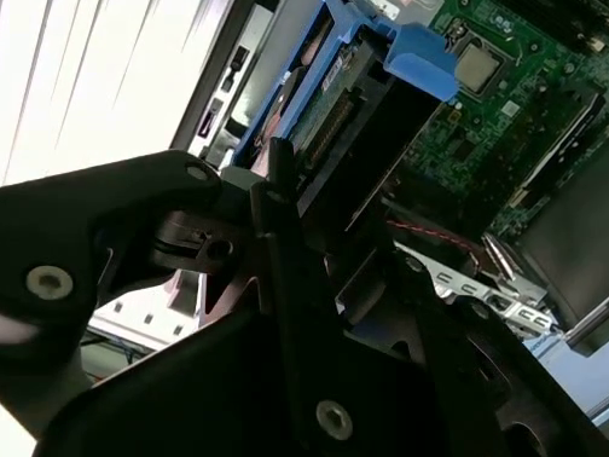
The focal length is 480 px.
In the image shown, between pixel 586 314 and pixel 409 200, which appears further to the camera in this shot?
pixel 586 314

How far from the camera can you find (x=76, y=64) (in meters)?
0.428

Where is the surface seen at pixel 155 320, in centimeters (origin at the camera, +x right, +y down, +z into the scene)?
(-18.9, 11.7, 59.5)

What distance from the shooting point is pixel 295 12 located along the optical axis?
26.4 cm

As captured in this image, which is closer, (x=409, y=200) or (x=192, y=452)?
(x=192, y=452)

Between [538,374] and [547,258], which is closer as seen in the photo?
[538,374]

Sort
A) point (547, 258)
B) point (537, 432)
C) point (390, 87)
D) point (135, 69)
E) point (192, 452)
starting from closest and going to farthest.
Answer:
point (192, 452) < point (537, 432) < point (390, 87) < point (135, 69) < point (547, 258)

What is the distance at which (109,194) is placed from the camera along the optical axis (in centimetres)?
8.9

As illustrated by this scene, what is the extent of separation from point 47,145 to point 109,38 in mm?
133

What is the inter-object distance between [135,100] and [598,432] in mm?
444

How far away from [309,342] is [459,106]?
0.402 m

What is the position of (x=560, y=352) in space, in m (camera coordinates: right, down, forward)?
(0.304, 0.148, 0.583)

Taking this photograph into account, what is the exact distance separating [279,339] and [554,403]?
6.4cm

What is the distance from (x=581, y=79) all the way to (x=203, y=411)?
47.0 centimetres

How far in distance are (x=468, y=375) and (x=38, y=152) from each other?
50.1cm

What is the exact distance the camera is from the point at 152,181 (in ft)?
0.321

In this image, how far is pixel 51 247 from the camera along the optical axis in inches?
2.87

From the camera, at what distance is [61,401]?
0.215 ft

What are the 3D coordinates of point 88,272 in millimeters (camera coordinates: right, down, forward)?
(-34, 7, 73)

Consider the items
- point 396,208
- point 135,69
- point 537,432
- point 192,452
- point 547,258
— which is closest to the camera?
point 192,452

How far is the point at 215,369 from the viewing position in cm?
7.3

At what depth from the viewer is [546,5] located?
39.3 centimetres

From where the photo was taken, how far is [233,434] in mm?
66
